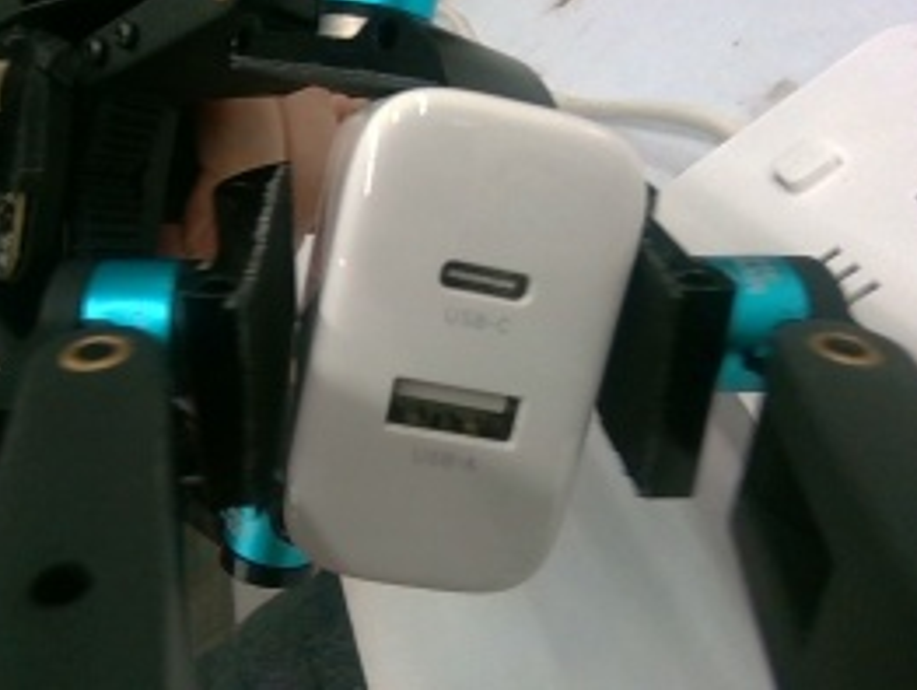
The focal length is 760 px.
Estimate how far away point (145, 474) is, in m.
0.057
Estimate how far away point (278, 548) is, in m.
0.109
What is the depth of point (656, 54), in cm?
31.1
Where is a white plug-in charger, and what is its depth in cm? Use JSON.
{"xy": [477, 243], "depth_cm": 9.0}
